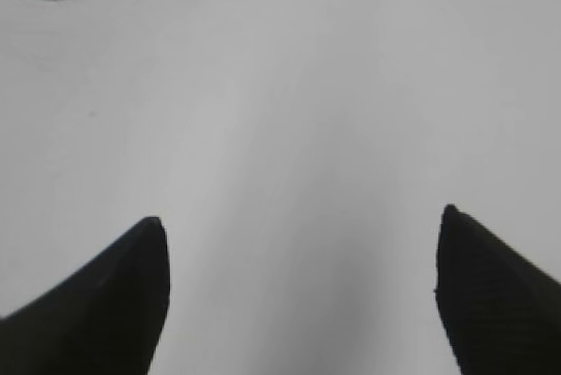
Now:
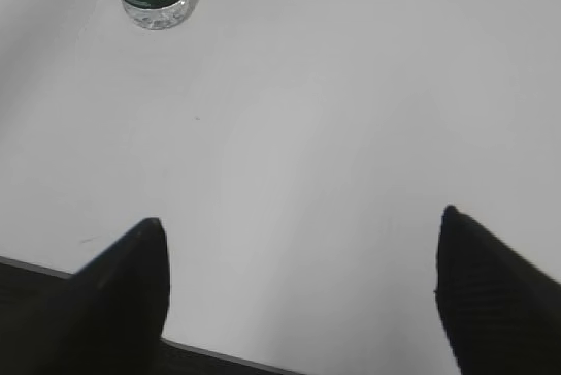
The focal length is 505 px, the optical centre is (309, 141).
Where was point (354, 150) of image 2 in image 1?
[262, 161]
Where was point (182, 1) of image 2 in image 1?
out of view
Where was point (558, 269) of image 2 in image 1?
hidden
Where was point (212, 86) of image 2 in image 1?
[110, 77]
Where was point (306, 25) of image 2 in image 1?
[223, 9]
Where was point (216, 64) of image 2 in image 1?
[115, 50]
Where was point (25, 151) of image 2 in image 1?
out of view
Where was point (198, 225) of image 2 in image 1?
[83, 244]
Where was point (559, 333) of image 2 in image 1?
on the gripper
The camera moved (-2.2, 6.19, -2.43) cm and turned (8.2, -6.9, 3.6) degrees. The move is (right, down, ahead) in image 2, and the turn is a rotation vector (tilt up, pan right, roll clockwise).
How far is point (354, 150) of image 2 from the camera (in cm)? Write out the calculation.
Same point in image 1: (262, 161)
Lens distortion: small
Without the rotation = (262, 161) rotated by (-8.2, 6.9, -3.6) degrees = (326, 235)
Shift in y = 235 - 150 = 85 px
Pixels from centre = 235 - 141 = 94 px
Depth = (focal length × move down - pixels from centre × move ahead) / shift = (505 × 6.19 - 94 × (-2.43)) / 85 = (3125.95 - (-228.42)) / 85 = 3354.37 / 85 = 39.5 cm
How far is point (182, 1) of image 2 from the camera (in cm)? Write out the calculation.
Same point in image 1: out of view, so can't triangulate
Depth by eye ≈ 44.9 cm
